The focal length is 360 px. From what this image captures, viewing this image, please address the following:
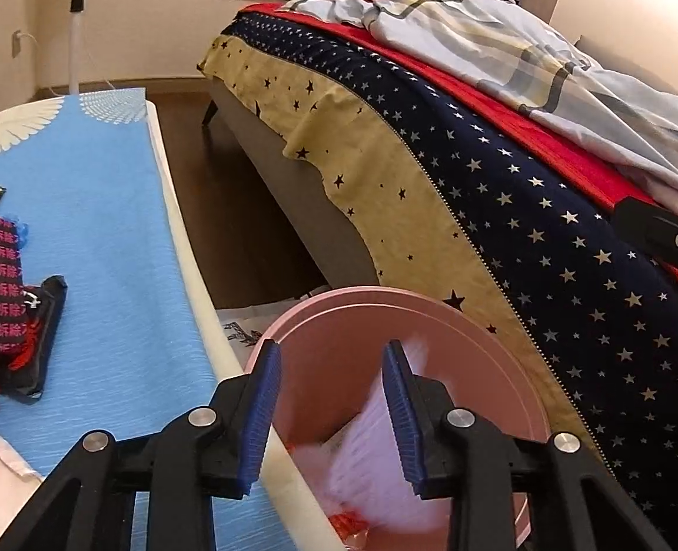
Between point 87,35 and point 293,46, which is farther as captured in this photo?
point 87,35

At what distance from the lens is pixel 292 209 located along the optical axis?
0.62 metres

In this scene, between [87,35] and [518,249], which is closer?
[518,249]

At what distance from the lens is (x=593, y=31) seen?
163.0 cm

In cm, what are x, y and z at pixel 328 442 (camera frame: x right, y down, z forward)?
(-1.2, 21.2, 42.6)

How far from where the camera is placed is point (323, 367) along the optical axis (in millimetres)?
342

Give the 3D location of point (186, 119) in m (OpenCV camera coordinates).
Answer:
(-0.559, -0.567, 1.160)

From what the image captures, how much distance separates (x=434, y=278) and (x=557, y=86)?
289 mm

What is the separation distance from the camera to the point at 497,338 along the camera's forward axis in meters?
0.31

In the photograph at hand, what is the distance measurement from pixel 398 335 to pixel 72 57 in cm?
131.9

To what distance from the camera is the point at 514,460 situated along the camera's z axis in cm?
6.8

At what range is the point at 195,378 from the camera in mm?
170

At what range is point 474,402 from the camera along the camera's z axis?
329 millimetres

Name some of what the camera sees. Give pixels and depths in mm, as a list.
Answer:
- round pink plastic bin (471, 357): 327 mm
- blue-covered worktop (97, 240): 219 mm

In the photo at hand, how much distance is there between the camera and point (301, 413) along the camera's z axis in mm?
390

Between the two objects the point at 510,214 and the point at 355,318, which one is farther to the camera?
the point at 355,318

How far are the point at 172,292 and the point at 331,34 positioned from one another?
1.658 feet

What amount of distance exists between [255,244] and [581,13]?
277.3 cm
